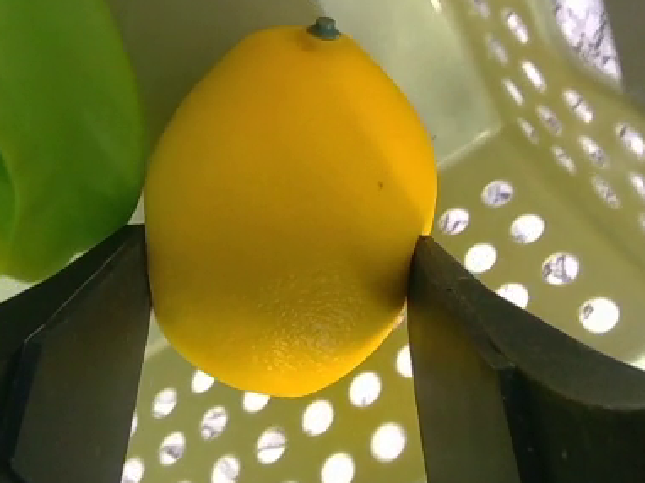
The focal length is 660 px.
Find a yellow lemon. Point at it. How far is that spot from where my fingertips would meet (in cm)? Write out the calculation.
Where the fingertips would meet: pixel (275, 252), depth ≈ 14.9 cm
Yellow lemon: pixel (286, 198), depth ≈ 11.8 cm
Ahead = object depth - fingertip depth = 11.8 - 14.9 = -3.1 cm
Right of the fingertips ≈ 0.3 cm
Down from the fingertips ≈ -1.3 cm
Straight-line distance = sqrt(ahead^2 + right^2 + down^2) = sqrt((-3.1)^2 + 0.3^2 + (-1.3)^2) = 3.4 cm
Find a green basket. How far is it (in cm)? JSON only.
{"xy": [612, 186], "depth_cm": 14.8}
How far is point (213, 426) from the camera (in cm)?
18.9
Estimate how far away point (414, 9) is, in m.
0.175
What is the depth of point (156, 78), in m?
0.165
